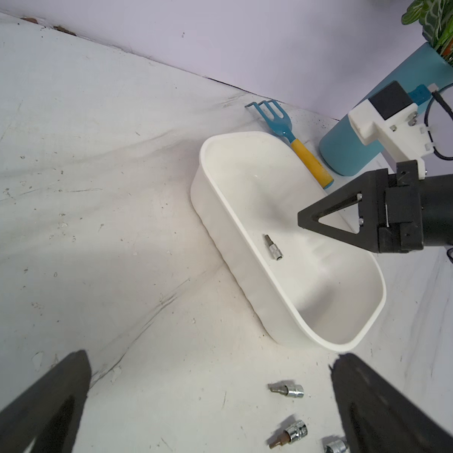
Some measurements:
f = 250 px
<question>How far must you still advance to be level with the plain white plastic storage box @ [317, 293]? In cm, please. Number only.</question>
<answer>19.3</answer>
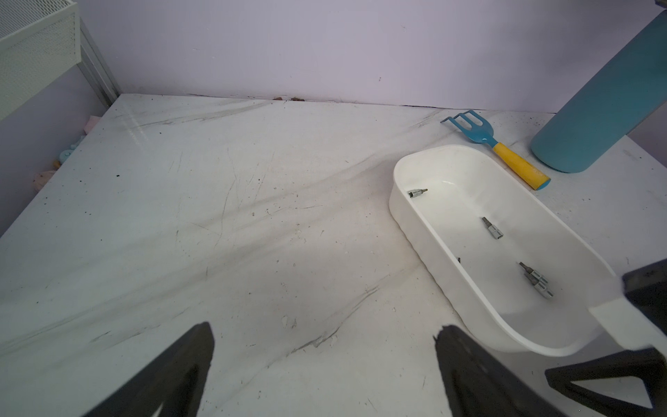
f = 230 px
<question>How far must you still advance to be level with the plain white plastic storage box @ [554, 254]? In cm, please. Number only.</question>
<answer>17.1</answer>
